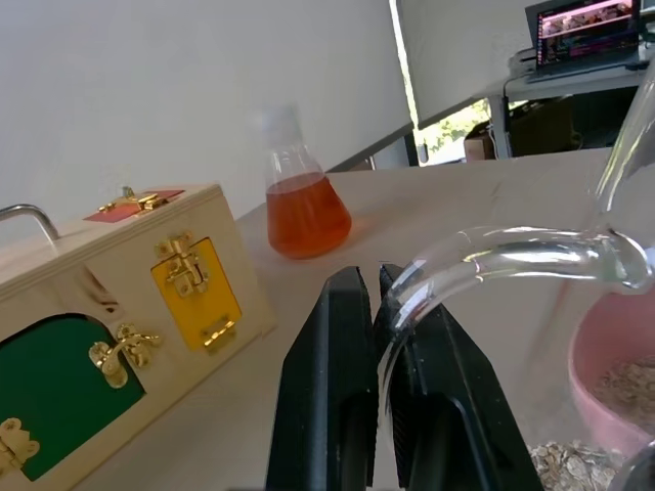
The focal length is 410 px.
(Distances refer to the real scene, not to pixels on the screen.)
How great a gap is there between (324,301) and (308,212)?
0.359 m

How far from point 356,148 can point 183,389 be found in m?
0.884

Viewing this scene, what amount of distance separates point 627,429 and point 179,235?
25.8cm

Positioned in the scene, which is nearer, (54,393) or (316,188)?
(54,393)

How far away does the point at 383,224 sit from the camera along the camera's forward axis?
479 millimetres

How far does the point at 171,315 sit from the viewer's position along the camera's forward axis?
276mm

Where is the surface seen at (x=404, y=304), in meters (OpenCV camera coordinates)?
(0.014, 0.010, 0.075)

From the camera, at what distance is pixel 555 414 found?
198 millimetres

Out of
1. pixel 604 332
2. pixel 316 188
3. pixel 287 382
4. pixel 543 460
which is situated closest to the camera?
pixel 287 382

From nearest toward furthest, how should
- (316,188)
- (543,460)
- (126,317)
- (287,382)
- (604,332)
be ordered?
1. (287,382)
2. (543,460)
3. (604,332)
4. (126,317)
5. (316,188)

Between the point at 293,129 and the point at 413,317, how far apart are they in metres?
0.374

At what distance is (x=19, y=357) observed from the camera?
8.45 inches

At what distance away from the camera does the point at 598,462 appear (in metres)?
0.165

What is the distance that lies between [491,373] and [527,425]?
163mm

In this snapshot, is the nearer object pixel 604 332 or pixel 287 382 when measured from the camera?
pixel 287 382

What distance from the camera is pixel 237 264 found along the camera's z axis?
314 millimetres

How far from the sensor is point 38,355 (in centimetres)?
22.1

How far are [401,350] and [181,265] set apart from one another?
0.237 metres

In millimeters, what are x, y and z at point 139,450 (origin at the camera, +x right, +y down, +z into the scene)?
(-120, 130, 256)

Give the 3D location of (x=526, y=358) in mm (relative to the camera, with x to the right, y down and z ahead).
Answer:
(117, 65, 236)

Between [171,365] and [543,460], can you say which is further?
[171,365]

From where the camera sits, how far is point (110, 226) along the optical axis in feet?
0.847

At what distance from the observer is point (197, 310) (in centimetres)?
29.0
